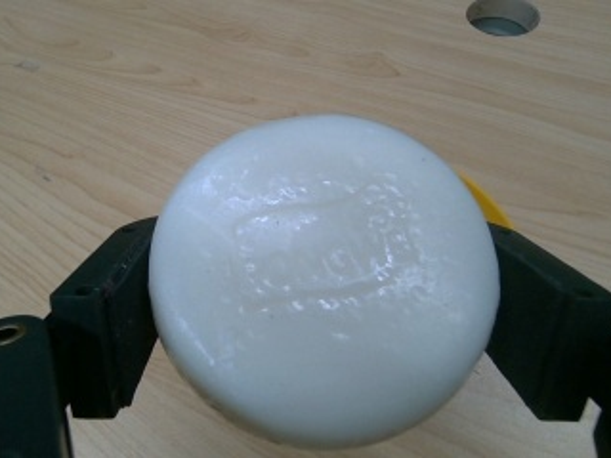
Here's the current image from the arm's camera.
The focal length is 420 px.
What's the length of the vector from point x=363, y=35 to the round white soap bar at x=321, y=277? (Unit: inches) About 11.4 inches.
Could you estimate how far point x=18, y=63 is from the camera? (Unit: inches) About 12.7 inches.
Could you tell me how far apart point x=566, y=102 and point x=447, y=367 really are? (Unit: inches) About 10.3 inches.
